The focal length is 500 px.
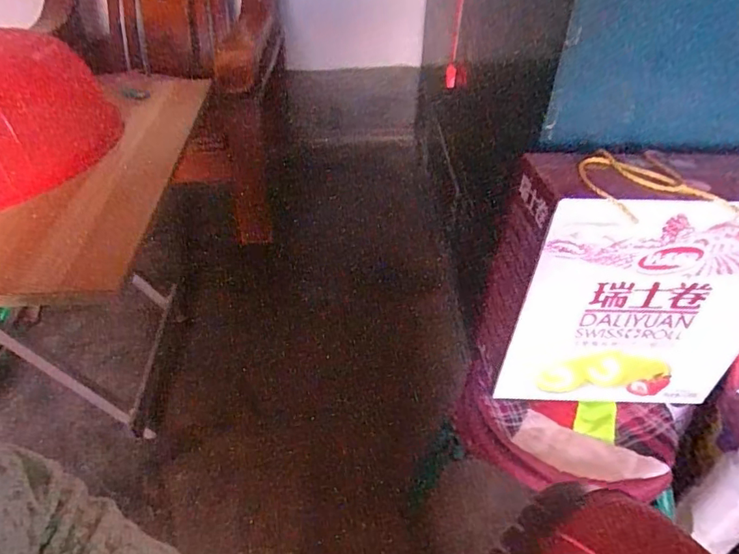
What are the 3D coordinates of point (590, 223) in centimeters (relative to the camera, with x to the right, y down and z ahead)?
(22.2, -5.5, 55.1)

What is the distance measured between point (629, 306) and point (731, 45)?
0.310 m

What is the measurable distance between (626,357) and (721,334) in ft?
0.344

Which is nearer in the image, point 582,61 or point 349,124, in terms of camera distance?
point 582,61

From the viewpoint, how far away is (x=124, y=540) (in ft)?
1.063

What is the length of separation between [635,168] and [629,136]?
0.121 metres

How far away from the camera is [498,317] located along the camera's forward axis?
0.680 m

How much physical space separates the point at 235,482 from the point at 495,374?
0.559 meters

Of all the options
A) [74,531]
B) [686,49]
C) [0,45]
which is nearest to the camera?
[74,531]

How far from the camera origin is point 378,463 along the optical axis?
97.6 centimetres

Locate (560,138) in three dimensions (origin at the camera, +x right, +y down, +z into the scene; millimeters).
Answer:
(233, -173, 670)

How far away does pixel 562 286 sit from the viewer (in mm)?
610

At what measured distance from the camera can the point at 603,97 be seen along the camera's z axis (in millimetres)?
640

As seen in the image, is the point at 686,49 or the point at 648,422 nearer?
the point at 686,49

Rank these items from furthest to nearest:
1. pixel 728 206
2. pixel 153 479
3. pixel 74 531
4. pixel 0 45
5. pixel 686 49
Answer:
pixel 153 479 > pixel 0 45 > pixel 686 49 > pixel 728 206 > pixel 74 531

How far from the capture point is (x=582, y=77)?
615mm

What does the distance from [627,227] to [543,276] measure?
9.4 centimetres

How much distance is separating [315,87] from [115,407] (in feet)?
3.336

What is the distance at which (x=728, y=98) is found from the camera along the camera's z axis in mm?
656

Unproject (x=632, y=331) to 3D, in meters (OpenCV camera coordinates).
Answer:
(0.313, 0.066, 0.656)

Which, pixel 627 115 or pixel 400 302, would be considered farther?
pixel 400 302

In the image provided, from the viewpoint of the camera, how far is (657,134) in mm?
681

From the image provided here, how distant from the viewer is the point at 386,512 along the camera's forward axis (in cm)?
93.2
